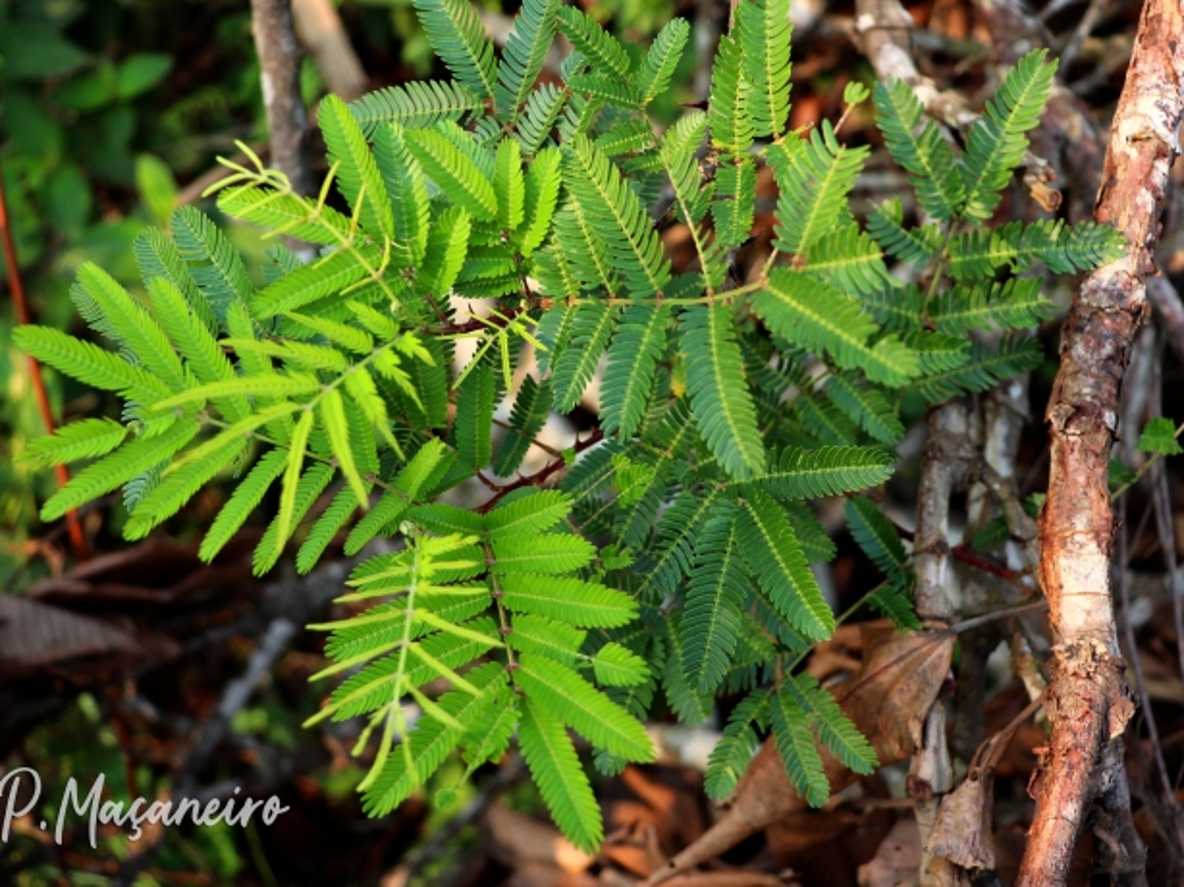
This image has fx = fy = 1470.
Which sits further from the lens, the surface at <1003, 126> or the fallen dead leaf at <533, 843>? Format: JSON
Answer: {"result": "fallen dead leaf at <533, 843>"}
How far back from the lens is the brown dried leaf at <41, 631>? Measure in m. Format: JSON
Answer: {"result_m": 0.454}
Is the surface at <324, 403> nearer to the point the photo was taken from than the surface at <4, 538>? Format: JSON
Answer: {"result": true}
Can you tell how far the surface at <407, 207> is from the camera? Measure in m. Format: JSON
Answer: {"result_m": 0.314}
